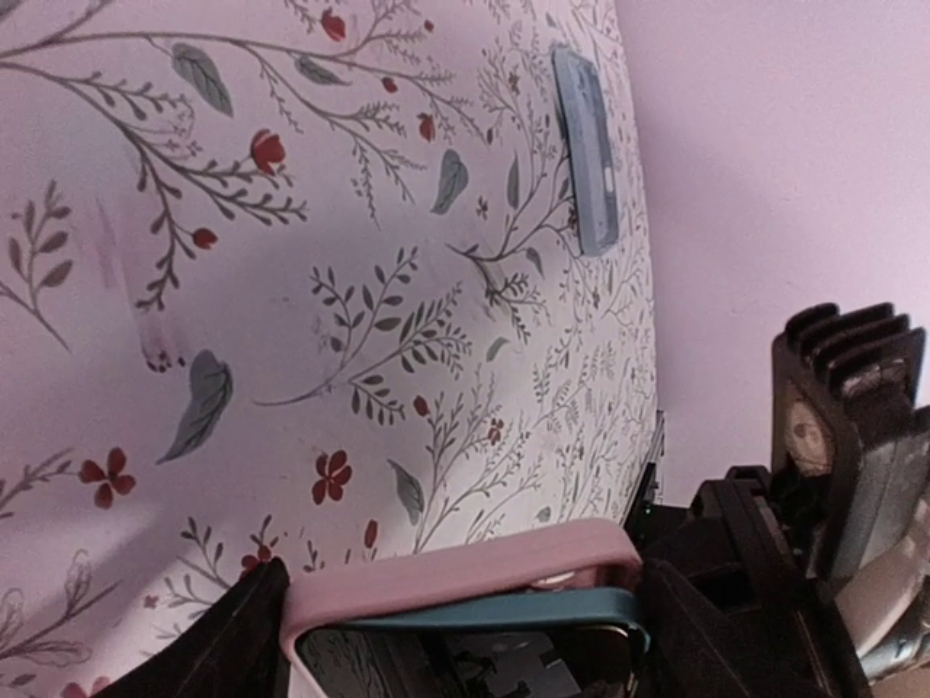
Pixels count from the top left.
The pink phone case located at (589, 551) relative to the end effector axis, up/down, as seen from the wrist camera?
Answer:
up 16 mm
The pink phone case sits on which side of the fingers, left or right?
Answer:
right
